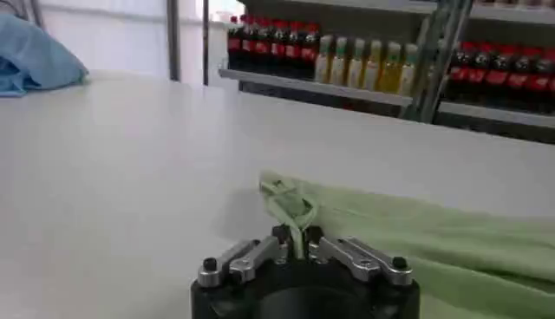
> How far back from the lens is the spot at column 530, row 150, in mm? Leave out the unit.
502
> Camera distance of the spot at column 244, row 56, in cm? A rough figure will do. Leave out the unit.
134
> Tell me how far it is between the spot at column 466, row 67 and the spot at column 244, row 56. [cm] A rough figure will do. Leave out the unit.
94
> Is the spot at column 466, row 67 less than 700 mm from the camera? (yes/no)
No
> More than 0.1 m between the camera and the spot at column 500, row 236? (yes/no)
Yes
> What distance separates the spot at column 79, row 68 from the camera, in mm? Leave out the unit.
577
